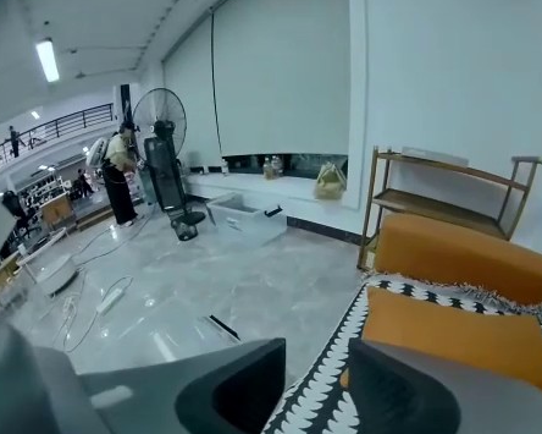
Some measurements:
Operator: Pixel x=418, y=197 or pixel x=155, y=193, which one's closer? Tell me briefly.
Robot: The nearer one is pixel x=418, y=197.
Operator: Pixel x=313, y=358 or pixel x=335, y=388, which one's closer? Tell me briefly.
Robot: The nearer one is pixel x=335, y=388.
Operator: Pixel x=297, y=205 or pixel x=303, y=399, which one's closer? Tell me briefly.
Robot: The nearer one is pixel x=303, y=399.
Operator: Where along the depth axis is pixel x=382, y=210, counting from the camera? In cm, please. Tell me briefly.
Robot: Pixel x=382, y=210 sits about 101.6 centimetres away.
